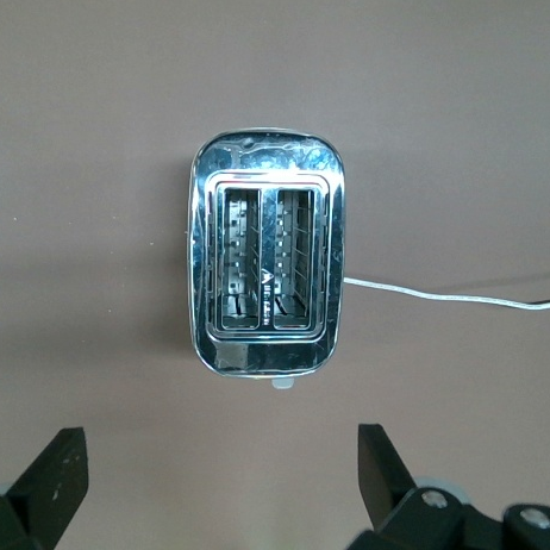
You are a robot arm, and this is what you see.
### Please report the distance between the lens and the toaster at column 266, row 267.
A: 26.8 cm
B: 45.0 cm
B

### Please report the left/right offset of the toaster at column 266, row 267 from the gripper.
A: left by 2.6 cm
B: right by 2.6 cm
B

### Which way, up or down in its own camera frame, should the end effector shift to point directly at the toaster at column 266, row 267?
A: down
B: up
B

